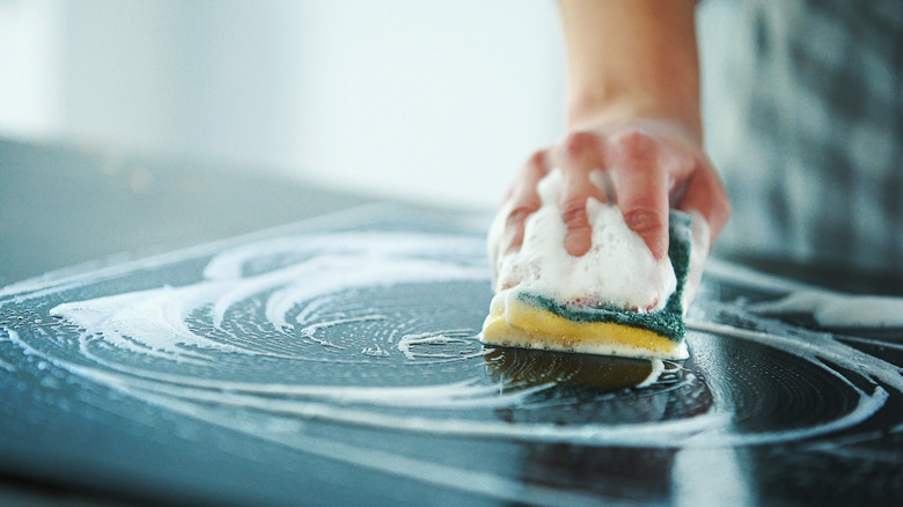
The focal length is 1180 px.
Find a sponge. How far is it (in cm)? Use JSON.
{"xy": [597, 320], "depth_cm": 44.3}
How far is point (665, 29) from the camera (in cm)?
59.9
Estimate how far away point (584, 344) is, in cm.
44.4
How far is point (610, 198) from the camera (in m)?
0.49
